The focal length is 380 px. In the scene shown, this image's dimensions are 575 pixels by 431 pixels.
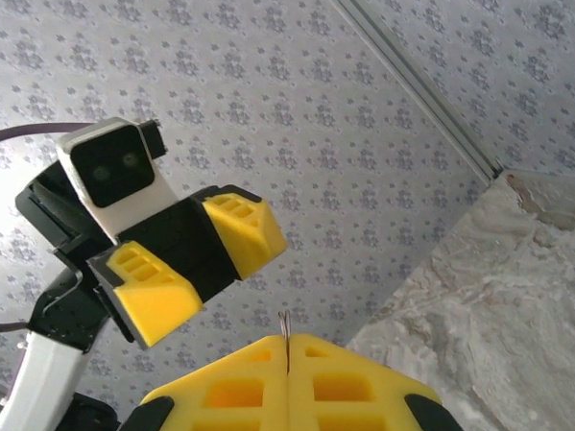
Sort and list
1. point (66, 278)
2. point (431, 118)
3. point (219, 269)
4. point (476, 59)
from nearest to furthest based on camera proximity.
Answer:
point (219, 269) → point (66, 278) → point (476, 59) → point (431, 118)

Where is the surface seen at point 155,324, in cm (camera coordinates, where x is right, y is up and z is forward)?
(-6.1, -5.1, 17.2)

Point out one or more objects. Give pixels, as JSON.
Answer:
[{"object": "thin metal wire", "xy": [284, 328]}]

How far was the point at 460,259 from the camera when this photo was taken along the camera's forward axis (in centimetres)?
72.4

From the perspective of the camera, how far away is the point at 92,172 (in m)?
0.213

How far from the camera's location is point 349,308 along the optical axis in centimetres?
86.8

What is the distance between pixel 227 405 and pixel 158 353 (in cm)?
80.7

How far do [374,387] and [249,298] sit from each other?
2.499 ft

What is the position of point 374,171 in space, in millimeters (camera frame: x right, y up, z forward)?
(188, 95, 806)

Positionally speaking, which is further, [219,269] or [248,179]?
[248,179]

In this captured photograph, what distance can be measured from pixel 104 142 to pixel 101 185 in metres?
0.026

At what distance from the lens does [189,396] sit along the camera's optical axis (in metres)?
0.065

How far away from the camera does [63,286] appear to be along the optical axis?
12.31 inches

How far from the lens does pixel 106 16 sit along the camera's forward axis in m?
0.640

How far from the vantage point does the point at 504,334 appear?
1.829 ft

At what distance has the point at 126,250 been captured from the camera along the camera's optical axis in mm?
199

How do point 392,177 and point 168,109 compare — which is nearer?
point 168,109

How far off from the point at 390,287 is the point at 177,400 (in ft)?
2.842
